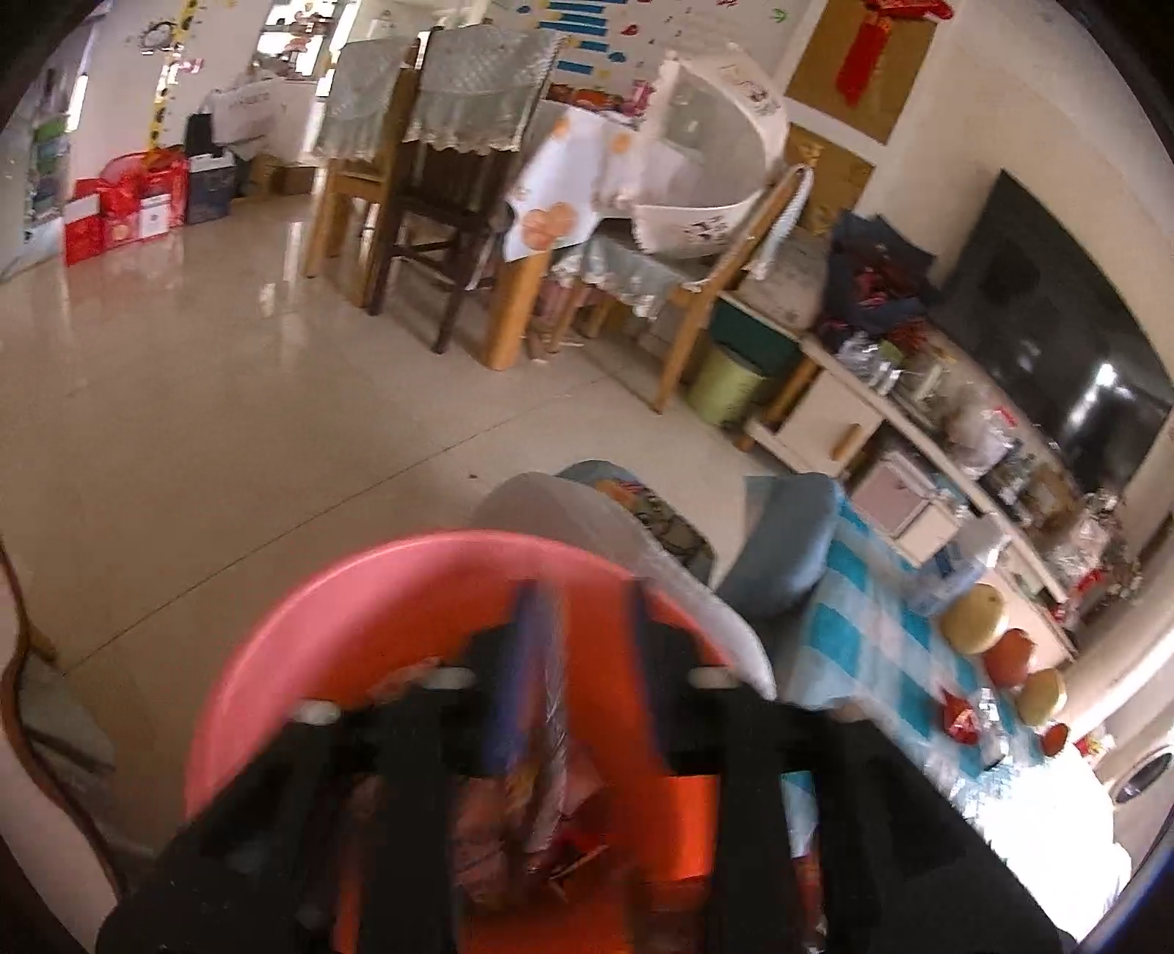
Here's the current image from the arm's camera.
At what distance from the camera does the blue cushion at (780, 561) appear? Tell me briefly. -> Depth: 0.353 meters.
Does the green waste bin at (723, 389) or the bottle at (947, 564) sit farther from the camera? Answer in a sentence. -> The green waste bin is more distant.
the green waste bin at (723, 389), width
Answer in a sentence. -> It's about 0.202 meters across.
